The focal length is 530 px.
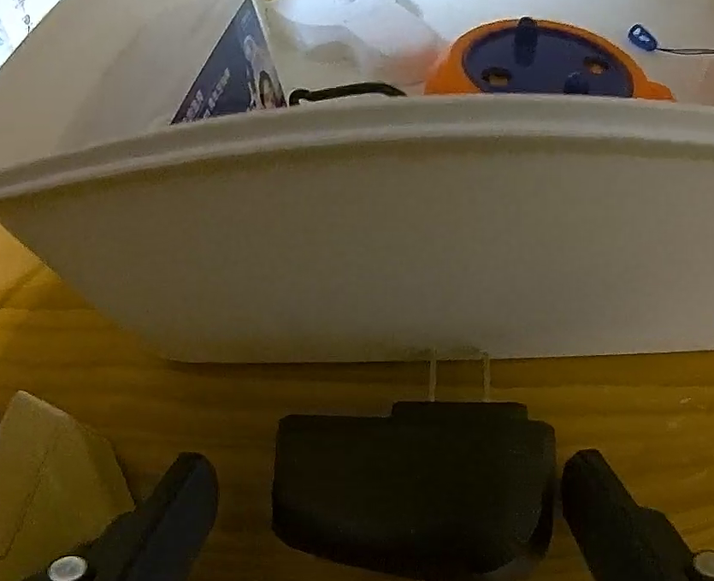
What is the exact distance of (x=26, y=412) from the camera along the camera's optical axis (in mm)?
118

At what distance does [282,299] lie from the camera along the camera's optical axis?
0.108m

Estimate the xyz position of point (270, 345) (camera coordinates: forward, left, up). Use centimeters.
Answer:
(13.0, 2.2, -1.4)

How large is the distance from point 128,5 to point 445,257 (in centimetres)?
13.4

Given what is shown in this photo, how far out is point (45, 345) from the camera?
0.160 meters

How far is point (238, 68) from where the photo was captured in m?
0.144

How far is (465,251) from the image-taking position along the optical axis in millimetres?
89

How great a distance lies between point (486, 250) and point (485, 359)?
0.052 meters

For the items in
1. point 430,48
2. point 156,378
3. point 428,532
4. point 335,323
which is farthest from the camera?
point 430,48

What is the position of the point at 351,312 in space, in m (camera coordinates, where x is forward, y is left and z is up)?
(0.112, 0.001, -0.005)

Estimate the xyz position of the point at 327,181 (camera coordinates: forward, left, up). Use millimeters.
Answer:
(74, 4, 15)

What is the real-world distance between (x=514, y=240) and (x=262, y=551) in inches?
3.64

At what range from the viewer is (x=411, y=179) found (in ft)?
0.238

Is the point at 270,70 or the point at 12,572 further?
the point at 270,70

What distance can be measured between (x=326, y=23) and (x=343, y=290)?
0.152 metres

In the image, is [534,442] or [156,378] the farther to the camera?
[156,378]

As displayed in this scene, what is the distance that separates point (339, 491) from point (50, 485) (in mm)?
72

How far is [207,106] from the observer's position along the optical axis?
0.414 feet

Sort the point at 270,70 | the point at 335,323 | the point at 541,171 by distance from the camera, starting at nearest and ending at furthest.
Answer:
the point at 541,171, the point at 335,323, the point at 270,70

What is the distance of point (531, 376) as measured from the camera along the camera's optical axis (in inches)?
5.14

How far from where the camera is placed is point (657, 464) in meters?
0.112

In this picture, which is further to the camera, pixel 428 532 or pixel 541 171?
pixel 428 532

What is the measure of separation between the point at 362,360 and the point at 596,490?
67mm
